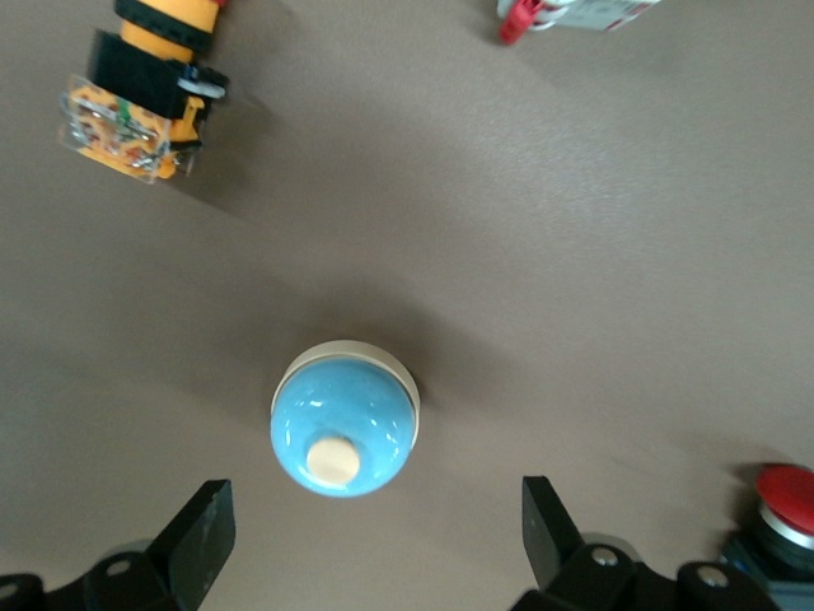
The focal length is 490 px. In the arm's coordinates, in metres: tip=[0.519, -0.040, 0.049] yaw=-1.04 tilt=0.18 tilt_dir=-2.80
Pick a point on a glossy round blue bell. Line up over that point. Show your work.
Glossy round blue bell: at (346, 397)
Going straight down, the gripper lands at: (382, 452)
Gap right in the image: about -0.014 m
Gap up in the image: about 0.020 m
Image right, in the arm's axes = (cos(yaw), sin(yaw)) = (cos(-1.04), sin(-1.04)) = (0.506, -0.862)
Image up, in the arm's axes = (-sin(yaw), cos(yaw)) = (0.862, 0.506)
Move = gap right * image right + gap up * image up = -0.014 * (0.506, -0.862) + 0.020 * (0.862, 0.506) = (0.010, 0.022) m
Goal = tip + move = (0.519, -0.040) + (0.010, 0.022) = (0.529, -0.018) m
Length of the move = sqrt(0.010^2 + 0.022^2) = 0.024 m
Lined up already (within 0.02 m)? 0.024 >= 0.02, so no
